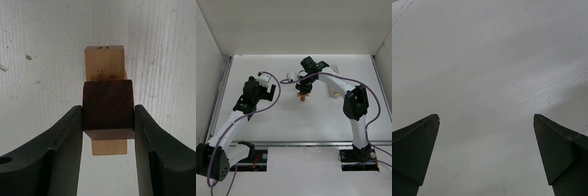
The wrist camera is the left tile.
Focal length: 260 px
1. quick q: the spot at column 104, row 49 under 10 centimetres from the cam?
No.
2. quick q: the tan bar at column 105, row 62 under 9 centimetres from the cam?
No.
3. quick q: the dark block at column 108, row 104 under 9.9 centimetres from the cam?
No.
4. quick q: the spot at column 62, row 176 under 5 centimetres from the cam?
No.
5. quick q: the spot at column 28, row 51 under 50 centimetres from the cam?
Yes.
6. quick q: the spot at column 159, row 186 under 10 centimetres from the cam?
Yes.
